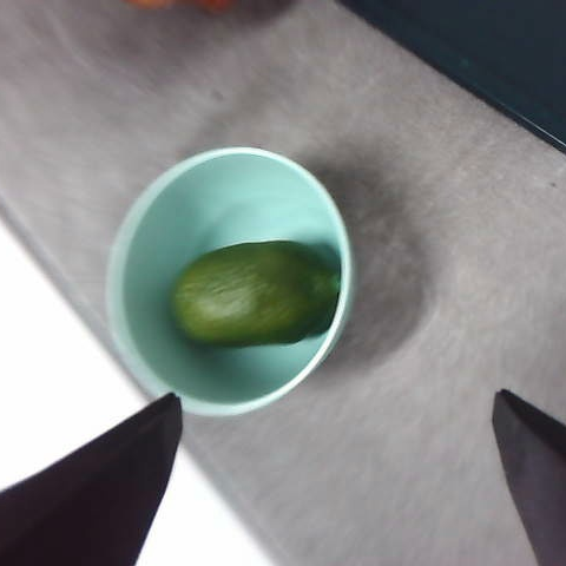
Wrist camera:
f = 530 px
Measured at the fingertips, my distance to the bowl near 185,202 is 18.0 centimetres.
